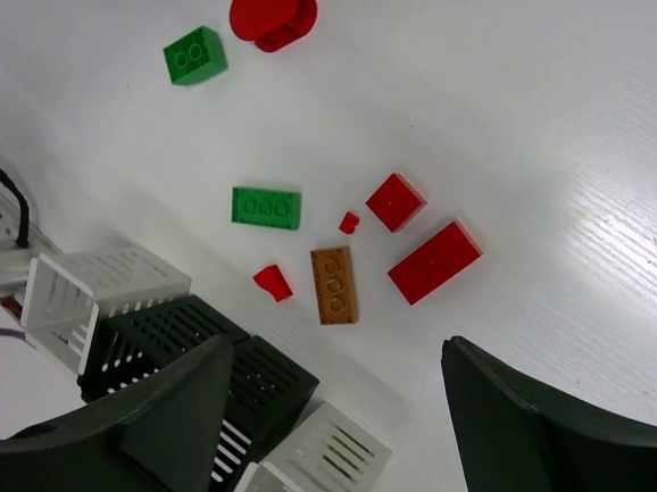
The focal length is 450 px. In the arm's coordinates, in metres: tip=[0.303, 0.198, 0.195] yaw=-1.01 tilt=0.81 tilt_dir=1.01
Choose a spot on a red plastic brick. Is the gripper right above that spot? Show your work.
Red plastic brick: at (448, 252)
Going straight down, the gripper lands at: (448, 272)
Offset right in the image ≈ 0.000 m
Offset up in the image ≈ 0.014 m
Image right, in the arm's axes = (cos(yaw), sin(yaw)) = (cos(-1.01), sin(-1.01)) = (0.532, -0.847)
Image up, in the arm's axes = (-sin(yaw), cos(yaw)) = (0.847, 0.532)
Move = offset right × image right + offset up × image up = 0.000 × (0.532, -0.847) + 0.014 × (0.847, 0.532) = (0.012, 0.007) m
New position = tip + move = (0.303, 0.198) + (0.012, 0.007) = (0.315, 0.205) m
Length of the move = √(0.012² + 0.007²) = 0.014 m
Lined up (within 0.02 m)? 0.014 < 0.02, so yes
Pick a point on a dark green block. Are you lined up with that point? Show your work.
Dark green block: at (196, 59)
Going straight down, the gripper lands at: (448, 272)
Offset right in the image ≈ -0.216 m
Offset up in the image ≈ 0.172 m
Image right, in the arm's axes = (cos(yaw), sin(yaw)) = (cos(-1.01), sin(-1.01)) = (0.532, -0.847)
Image up, in the arm's axes = (-sin(yaw), cos(yaw)) = (0.847, 0.532)
Move = offset right × image right + offset up × image up = -0.216 × (0.532, -0.847) + 0.172 × (0.847, 0.532) = (0.031, 0.274) m
New position = tip + move = (0.303, 0.198) + (0.031, 0.274) = (0.334, 0.472) m
Length of the move = √(0.031² + 0.274²) = 0.276 m
Lined up (within 0.02 m)? 0.276 ≥ 0.02, so no
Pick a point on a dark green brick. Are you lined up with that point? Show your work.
Dark green brick: at (257, 207)
Going straight down, the gripper lands at: (448, 272)
Offset right in the image ≈ -0.166 m
Offset up in the image ≈ 0.048 m
Image right, in the arm's axes = (cos(yaw), sin(yaw)) = (cos(-1.01), sin(-1.01)) = (0.532, -0.847)
Image up, in the arm's axes = (-sin(yaw), cos(yaw)) = (0.847, 0.532)
Move = offset right × image right + offset up × image up = -0.166 × (0.532, -0.847) + 0.048 × (0.847, 0.532) = (-0.048, 0.166) m
New position = tip + move = (0.303, 0.198) + (-0.048, 0.166) = (0.255, 0.364) m
Length of the move = √((-0.048)² + 0.166²) = 0.173 m
Lined up (within 0.02 m)? 0.173 ≥ 0.02, so no
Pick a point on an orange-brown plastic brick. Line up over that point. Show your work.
Orange-brown plastic brick: at (330, 261)
Going straight down, the gripper lands at: (448, 272)
Offset right in the image ≈ -0.098 m
Offset up in the image ≈ 0.002 m
Image right, in the arm's axes = (cos(yaw), sin(yaw)) = (cos(-1.01), sin(-1.01)) = (0.532, -0.847)
Image up, in the arm's axes = (-sin(yaw), cos(yaw)) = (0.847, 0.532)
Move = offset right × image right + offset up × image up = -0.098 × (0.532, -0.847) + 0.002 × (0.847, 0.532) = (-0.050, 0.084) m
New position = tip + move = (0.303, 0.198) + (-0.050, 0.084) = (0.253, 0.282) m
Length of the move = √((-0.050)² + 0.084²) = 0.098 m
Lined up to begin with (within 0.02 m)? 0.098 ≥ 0.02, so no
